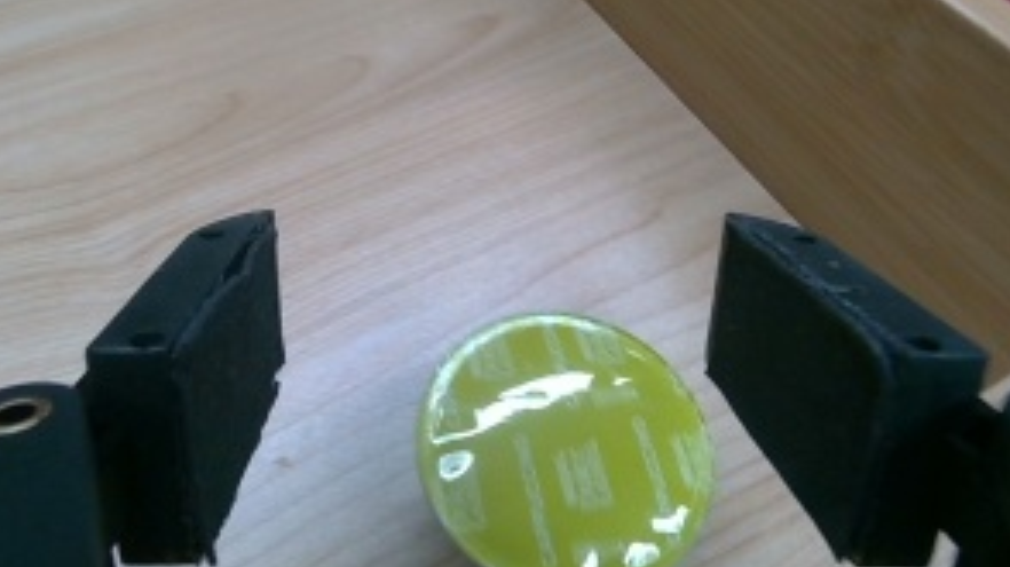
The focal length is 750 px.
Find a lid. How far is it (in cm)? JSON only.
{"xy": [565, 455], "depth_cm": 13.1}
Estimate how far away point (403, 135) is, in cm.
22.6
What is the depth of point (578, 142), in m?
0.227
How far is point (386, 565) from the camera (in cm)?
15.5
